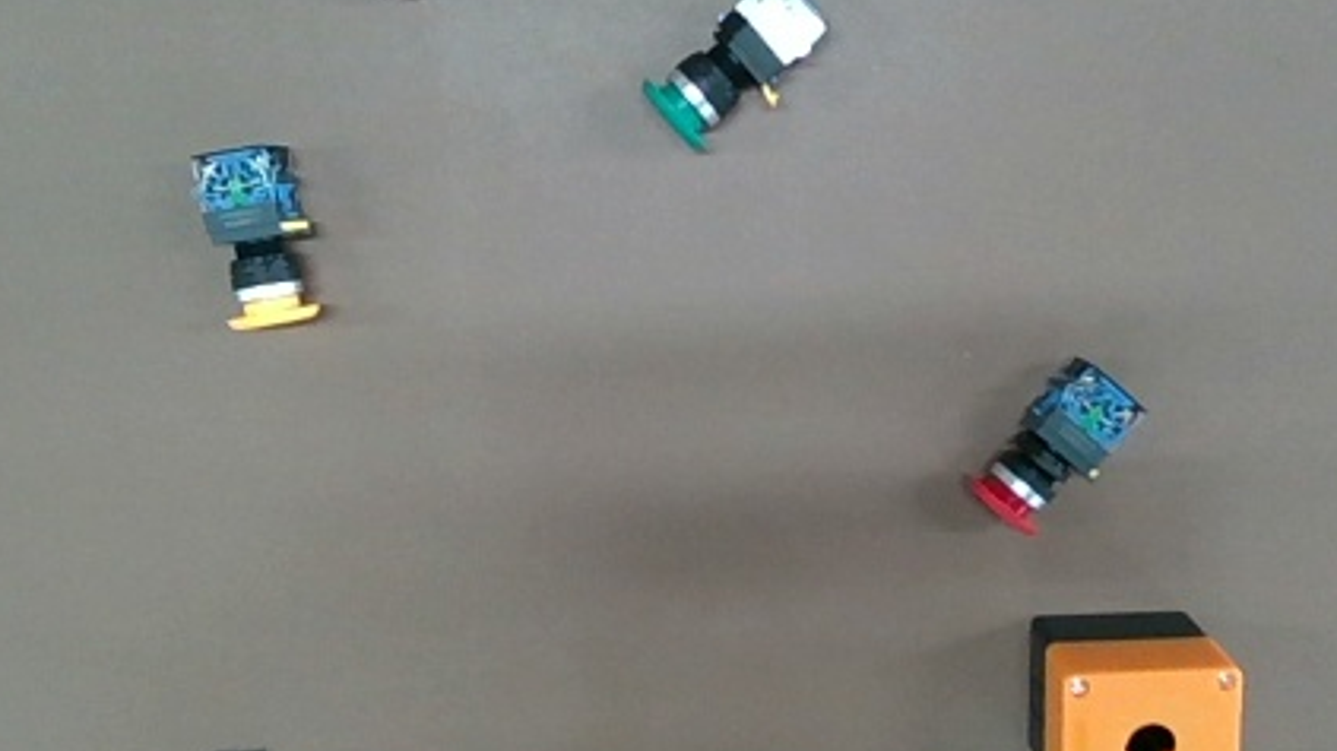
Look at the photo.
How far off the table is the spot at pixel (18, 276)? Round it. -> 0.00 metres
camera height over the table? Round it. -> 0.55 metres
